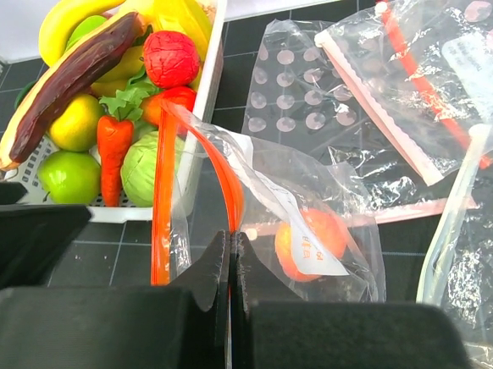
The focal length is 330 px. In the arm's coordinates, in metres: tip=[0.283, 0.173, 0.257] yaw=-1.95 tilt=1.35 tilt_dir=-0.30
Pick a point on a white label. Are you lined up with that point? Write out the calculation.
White label: pixel (479, 67)
Going straight down, the gripper lands at: (305, 314)
Offset right in the image ≈ 0.218 m
Offset up in the image ≈ 0.250 m
Image right, in the arm's axes = (cos(yaw), sin(yaw)) = (cos(-1.95), sin(-1.95)) = (-0.370, -0.929)
Image up, in the arm's axes = (-sin(yaw), cos(yaw)) = (0.929, -0.370)
Move = offset right × image right + offset up × image up = 0.218 × (-0.370, -0.929) + 0.250 × (0.929, -0.370) = (0.152, -0.295) m
Target = tip + move = (0.283, 0.173) + (0.152, -0.295) = (0.435, -0.122) m
Length of the move = √(0.152² + (-0.295)²) = 0.332 m
Lined up (within 0.02 m)? 0.332 ≥ 0.02, so no
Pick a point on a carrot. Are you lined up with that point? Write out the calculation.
Carrot: pixel (113, 133)
Going straight down, the gripper lands at: (305, 314)
Offset right in the image ≈ -0.187 m
Offset up in the image ≈ 0.190 m
Image right, in the arm's axes = (cos(yaw), sin(yaw)) = (cos(-1.95), sin(-1.95)) = (-0.370, -0.929)
Image up, in the arm's axes = (-sin(yaw), cos(yaw)) = (0.929, -0.370)
Move = offset right × image right + offset up × image up = -0.187 × (-0.370, -0.929) + 0.190 × (0.929, -0.370) = (0.246, 0.103) m
Target = tip + move = (0.283, 0.173) + (0.246, 0.103) = (0.529, 0.276) m
Length of the move = √(0.246² + 0.103²) = 0.267 m
Lined up (within 0.02 m)? 0.267 ≥ 0.02, so no
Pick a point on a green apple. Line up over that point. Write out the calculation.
Green apple: pixel (69, 175)
Going straight down, the gripper lands at: (305, 314)
Offset right in the image ≈ -0.263 m
Offset up in the image ≈ 0.160 m
Image right, in the arm's axes = (cos(yaw), sin(yaw)) = (cos(-1.95), sin(-1.95)) = (-0.370, -0.929)
Image up, in the arm's axes = (-sin(yaw), cos(yaw)) = (0.929, -0.370)
Move = offset right × image right + offset up × image up = -0.263 × (-0.370, -0.929) + 0.160 × (0.929, -0.370) = (0.246, 0.185) m
Target = tip + move = (0.283, 0.173) + (0.246, 0.185) = (0.529, 0.358) m
Length of the move = √(0.246² + 0.185²) = 0.308 m
Already lined up (within 0.02 m)? 0.308 ≥ 0.02, so no
